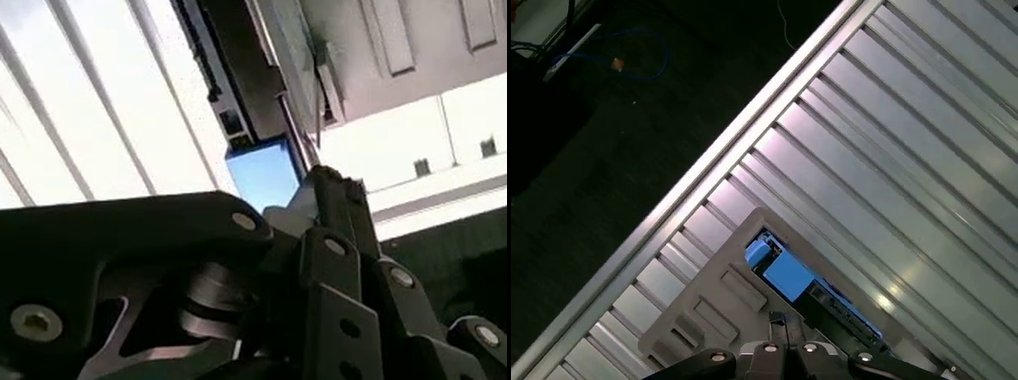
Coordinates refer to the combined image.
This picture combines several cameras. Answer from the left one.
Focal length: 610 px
(1) Say the depth of pixel (447, 37). [inches] Format: JSON
Solution: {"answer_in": 12.4}
(2) Let me check the distance from pixel (89, 297) to pixel (132, 95). [inches] Format: JSON
Solution: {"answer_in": 11.2}
(3) Which one's further back, the disk located at (201, 21) or pixel (411, 74)? Format: JSON
Solution: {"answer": "pixel (411, 74)"}
(4) Camera distance of pixel (302, 82) (inches)? Format: JSON
Solution: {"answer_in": 9.0}
(5) Checking: how far is pixel (89, 297) from my camera right now (inches)? Format: JSON
Solution: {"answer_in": 3.2}
(6) For this image, is the camera closer to pixel (132, 95) or not, when compared with pixel (458, 233)? Format: JSON
Solution: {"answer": true}
(7) How far apart, point to point, are the disk located at (201, 21) and pixel (411, 74) (inches)? Format: JSON
Solution: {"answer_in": 7.0}
(8) Estimate the distance that separates pixel (447, 37) and pixel (432, 179). [inches] Format: JSON
Solution: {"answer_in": 3.4}
